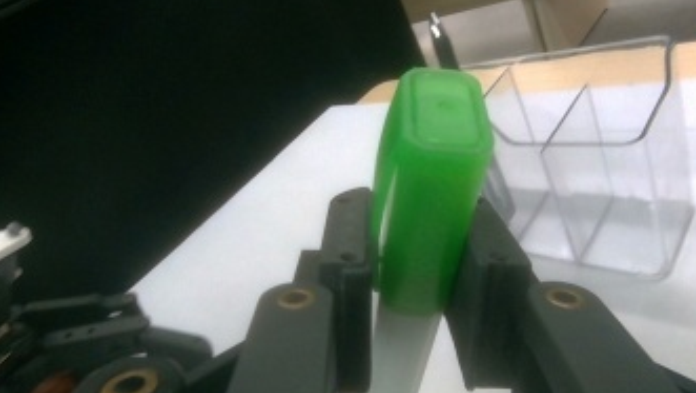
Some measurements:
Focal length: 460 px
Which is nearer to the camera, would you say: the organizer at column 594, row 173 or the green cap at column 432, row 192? the green cap
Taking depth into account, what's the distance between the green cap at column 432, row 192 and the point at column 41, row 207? around 121.1 cm
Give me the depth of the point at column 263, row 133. around 136.9 cm
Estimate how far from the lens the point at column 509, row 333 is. around 7.6 cm
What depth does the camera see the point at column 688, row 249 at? around 22.5 cm
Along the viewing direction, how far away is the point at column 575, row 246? around 24.2 cm
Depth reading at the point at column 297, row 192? around 49.6 cm
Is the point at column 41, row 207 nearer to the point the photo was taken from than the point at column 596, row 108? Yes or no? no
